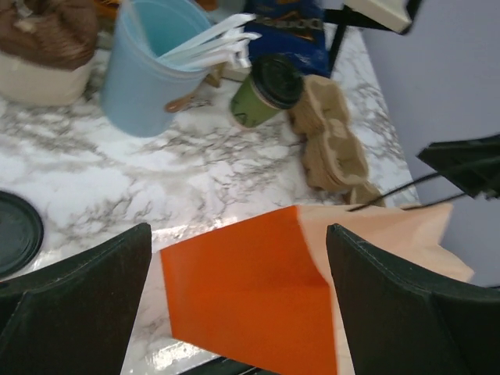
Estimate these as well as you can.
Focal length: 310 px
Input: How far forward until the jaws are level with the black lid located at x=21, y=226? Give it in cm. Round it. Number only.
Output: 10
Input: How far do the arm's fingertips sit from the cup located at x=271, y=89? Give it in cm. Round it. Number only.
Output: 33
Input: Does the end effector have to travel left to line up with the black lid located at x=21, y=226?
Output: Yes.
